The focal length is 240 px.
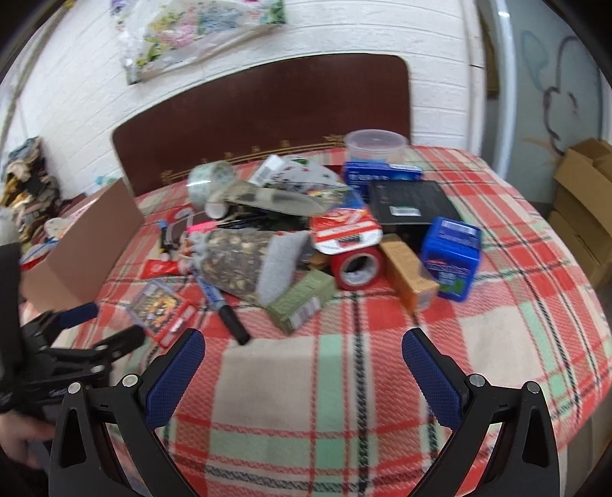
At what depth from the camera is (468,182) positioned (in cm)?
32.7

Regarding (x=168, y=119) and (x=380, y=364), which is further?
(x=168, y=119)

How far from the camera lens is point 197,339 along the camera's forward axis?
0.321ft

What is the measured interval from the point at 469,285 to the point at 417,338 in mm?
121

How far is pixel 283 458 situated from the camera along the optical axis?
0.114 metres

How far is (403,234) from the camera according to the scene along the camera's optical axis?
22.7 cm

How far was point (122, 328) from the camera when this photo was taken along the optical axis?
0.221m

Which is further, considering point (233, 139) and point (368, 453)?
point (233, 139)

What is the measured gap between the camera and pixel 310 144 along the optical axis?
1.697 feet

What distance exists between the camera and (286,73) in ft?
1.309

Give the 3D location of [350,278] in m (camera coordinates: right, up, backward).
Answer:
(0.043, -0.016, -0.215)

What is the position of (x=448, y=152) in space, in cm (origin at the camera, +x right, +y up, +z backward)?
(33.1, 25.1, -42.6)

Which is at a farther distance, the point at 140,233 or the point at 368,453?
the point at 140,233

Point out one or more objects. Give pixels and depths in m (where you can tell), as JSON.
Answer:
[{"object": "black box", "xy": [411, 205], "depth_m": 0.237}, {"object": "clear tub", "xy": [375, 147]}, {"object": "green box", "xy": [302, 302], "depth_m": 0.188}, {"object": "red tape roll", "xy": [358, 270], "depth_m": 0.219}]

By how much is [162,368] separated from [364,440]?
12.7 centimetres

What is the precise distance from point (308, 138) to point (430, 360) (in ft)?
1.788

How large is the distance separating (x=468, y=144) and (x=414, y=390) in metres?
0.682

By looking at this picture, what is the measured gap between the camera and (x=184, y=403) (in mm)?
151
